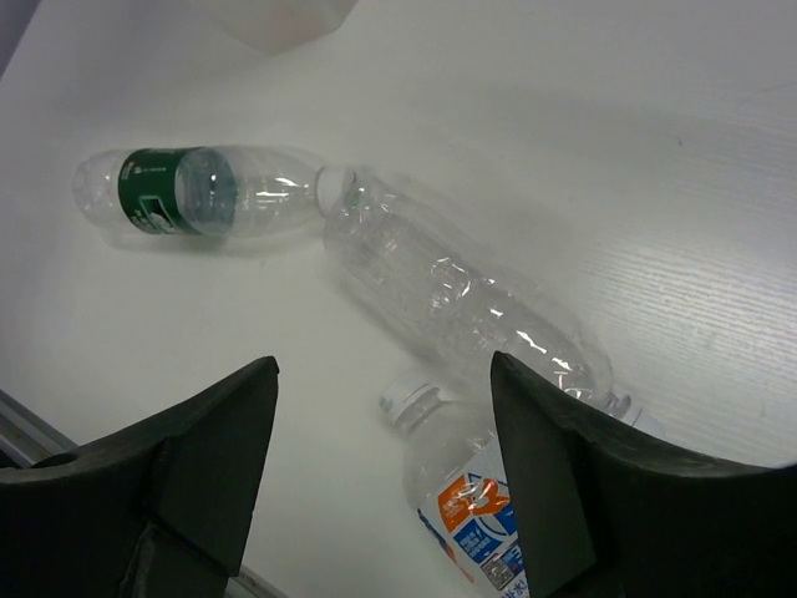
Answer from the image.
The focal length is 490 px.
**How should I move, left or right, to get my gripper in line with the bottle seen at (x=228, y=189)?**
left

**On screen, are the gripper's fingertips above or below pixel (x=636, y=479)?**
above

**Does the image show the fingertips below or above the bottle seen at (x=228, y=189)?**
below

